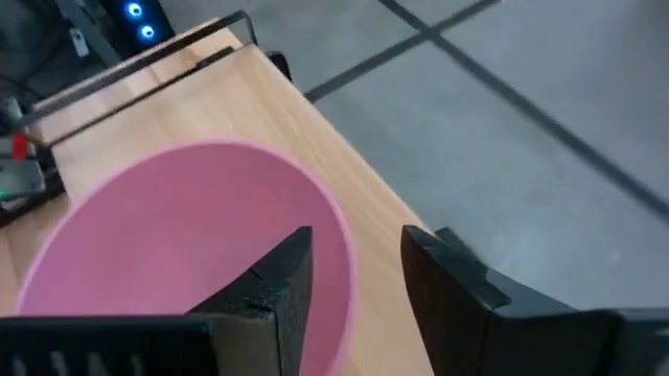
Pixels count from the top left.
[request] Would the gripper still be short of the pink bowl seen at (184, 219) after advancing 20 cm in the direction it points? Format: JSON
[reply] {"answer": false}
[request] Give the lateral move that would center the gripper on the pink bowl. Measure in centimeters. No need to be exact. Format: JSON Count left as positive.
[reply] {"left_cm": 10}
